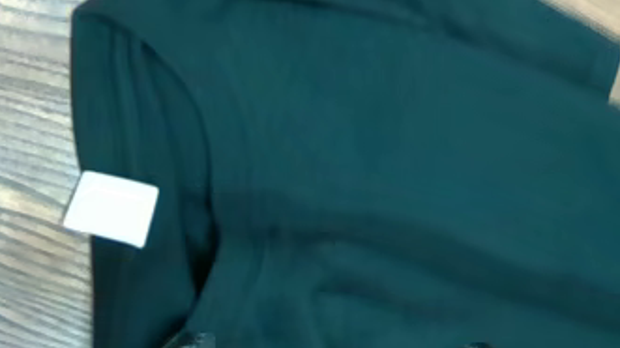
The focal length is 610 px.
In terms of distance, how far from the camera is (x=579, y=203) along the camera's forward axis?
1.179 ft

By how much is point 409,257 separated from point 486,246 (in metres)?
0.049

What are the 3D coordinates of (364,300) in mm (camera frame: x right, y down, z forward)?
(29, 66, 319)

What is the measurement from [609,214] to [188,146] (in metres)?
0.255

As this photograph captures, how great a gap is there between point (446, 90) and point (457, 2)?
5.1 cm

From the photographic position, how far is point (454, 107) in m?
0.330

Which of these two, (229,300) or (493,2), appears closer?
(229,300)

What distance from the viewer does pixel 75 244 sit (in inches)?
11.08

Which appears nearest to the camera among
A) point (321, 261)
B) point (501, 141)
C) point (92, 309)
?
point (92, 309)

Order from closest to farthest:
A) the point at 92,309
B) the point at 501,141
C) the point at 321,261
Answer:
the point at 92,309 → the point at 321,261 → the point at 501,141

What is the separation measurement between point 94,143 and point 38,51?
0.156 feet

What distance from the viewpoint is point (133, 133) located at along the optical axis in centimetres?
28.8

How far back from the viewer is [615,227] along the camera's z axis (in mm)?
367

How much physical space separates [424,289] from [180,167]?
145 mm

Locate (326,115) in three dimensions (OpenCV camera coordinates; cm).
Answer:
(0.9, -3.1, 31.5)

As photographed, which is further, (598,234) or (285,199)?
(598,234)

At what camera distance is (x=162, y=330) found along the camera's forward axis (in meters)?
0.286

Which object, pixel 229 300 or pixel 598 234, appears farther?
pixel 598 234

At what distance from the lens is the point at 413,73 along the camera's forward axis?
0.324 metres

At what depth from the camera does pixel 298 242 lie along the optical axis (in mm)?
307

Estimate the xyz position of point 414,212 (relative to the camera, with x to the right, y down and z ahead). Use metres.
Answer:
(0.057, 0.020, 0.326)

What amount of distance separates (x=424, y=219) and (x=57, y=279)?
183 millimetres

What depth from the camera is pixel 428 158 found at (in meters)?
0.329
